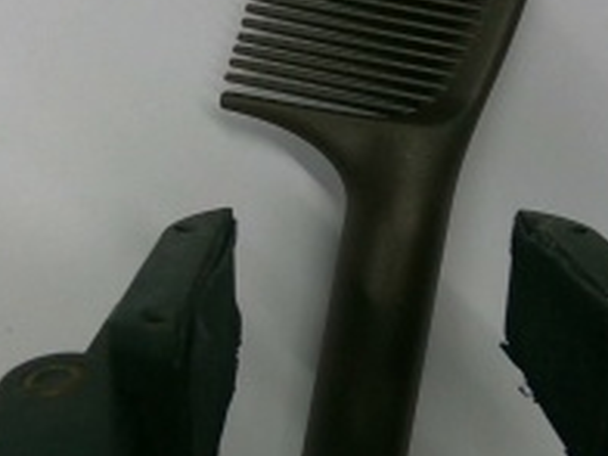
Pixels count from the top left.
Tell me the distance from the viewpoint to point (445, 411). Give it in cm. Roughly is fine. Tell me briefly.
Maybe 13 centimetres.
What's the depth to point (345, 63), in cm? Roughly is fine. Tell me briefly.
About 13 centimetres from the camera.
What depth does the camera see the comb at (407, 4) at, in cm? Roughly is fine. Tell me briefly.
Estimated at 13 centimetres.
Let me know the depth of point (469, 268). Give it in cm. Roughly is fine. Answer in a sentence.
The depth is 13 centimetres.
Find the distance between point (243, 218) and the camera. Give it in cm. Roughly is fine. Tell me briefly.
13 centimetres or so.
